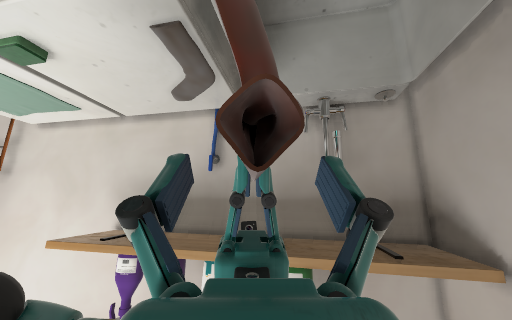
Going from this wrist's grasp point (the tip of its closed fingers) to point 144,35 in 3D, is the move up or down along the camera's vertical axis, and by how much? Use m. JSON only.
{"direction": "up", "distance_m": 0.326}

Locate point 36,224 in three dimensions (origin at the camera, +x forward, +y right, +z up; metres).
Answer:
(1.005, -1.124, -0.330)

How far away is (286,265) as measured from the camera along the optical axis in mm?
183

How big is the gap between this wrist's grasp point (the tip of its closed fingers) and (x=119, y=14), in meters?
0.553

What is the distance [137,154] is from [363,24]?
3.683ft

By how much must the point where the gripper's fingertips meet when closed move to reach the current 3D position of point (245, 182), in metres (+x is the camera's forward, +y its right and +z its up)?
(0.047, -0.009, -0.013)

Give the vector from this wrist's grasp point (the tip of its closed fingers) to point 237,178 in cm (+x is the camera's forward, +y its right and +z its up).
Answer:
(4.9, -1.7, -0.9)

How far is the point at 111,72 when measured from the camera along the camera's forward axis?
2.131ft

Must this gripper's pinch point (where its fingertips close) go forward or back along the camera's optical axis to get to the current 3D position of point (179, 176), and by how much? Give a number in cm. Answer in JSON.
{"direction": "back", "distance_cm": 2.2}

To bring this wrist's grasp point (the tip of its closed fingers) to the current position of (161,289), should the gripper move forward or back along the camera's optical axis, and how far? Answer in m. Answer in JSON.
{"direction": "back", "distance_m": 0.067}

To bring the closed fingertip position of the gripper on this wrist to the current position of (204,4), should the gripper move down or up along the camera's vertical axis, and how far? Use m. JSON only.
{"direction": "up", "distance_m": 0.432}

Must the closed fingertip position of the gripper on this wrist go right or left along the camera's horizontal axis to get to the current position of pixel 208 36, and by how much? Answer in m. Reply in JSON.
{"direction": "left", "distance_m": 0.134}

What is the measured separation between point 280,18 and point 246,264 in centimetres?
89.6

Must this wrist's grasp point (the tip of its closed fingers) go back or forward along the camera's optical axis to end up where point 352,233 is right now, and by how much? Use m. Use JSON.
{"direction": "back", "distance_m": 0.054}

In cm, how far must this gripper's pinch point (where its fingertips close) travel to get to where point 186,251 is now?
53.2

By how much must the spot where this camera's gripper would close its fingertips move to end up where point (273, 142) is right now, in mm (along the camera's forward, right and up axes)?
(11, 14, 21)

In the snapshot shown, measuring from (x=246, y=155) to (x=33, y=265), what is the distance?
1448 millimetres

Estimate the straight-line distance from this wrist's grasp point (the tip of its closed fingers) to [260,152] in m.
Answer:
0.029

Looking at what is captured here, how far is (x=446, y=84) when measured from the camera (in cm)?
58.6

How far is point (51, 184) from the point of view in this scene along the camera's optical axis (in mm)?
1038
